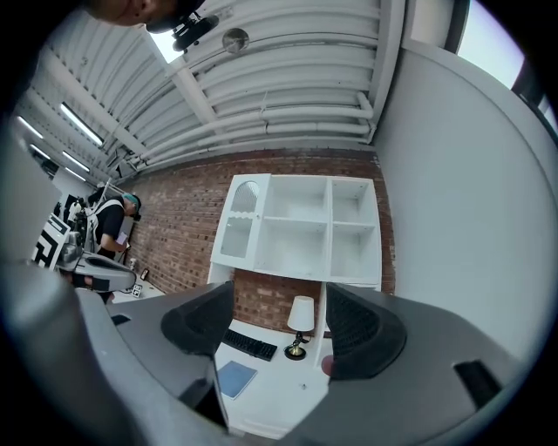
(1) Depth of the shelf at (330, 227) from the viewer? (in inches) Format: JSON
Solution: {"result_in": 28.0}
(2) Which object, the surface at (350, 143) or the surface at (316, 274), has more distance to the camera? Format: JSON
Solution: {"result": "surface at (350, 143)"}
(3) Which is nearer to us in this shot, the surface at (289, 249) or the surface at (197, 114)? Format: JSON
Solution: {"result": "surface at (289, 249)"}
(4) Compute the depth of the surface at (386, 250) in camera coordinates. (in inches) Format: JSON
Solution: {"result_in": 33.7}
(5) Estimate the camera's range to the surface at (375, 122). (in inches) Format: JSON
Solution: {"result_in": 35.8}
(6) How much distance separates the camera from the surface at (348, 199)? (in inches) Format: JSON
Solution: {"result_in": 38.6}
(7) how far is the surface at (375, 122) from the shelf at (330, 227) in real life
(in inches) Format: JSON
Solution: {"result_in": 45.9}
